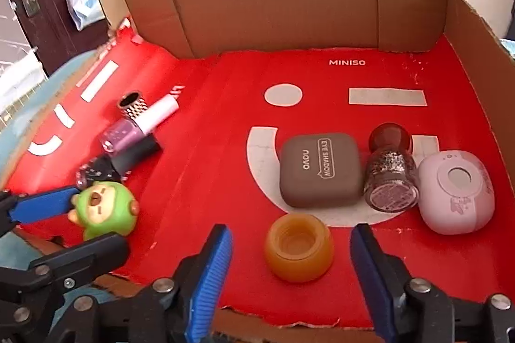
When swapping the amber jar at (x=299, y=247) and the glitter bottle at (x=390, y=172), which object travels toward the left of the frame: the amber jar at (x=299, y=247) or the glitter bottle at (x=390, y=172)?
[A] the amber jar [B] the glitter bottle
[B] the glitter bottle

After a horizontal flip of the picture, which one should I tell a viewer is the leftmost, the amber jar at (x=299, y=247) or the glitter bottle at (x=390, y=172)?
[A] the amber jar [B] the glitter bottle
[B] the glitter bottle

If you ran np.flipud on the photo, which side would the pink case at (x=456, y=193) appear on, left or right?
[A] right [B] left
[A] right

